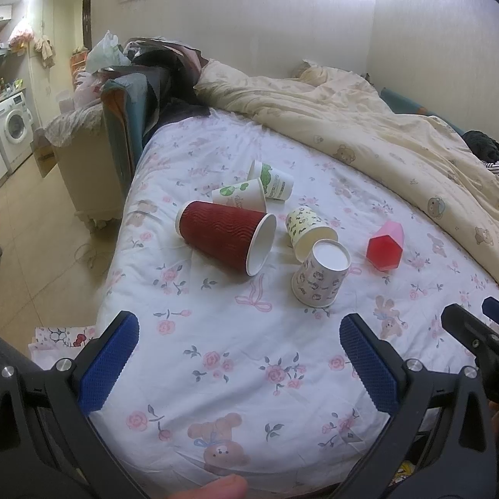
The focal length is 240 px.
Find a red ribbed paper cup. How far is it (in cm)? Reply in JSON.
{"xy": [238, 236], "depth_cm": 28.3}
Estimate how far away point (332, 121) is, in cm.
64.7
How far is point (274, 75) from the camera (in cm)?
132.1
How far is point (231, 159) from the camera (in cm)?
54.7
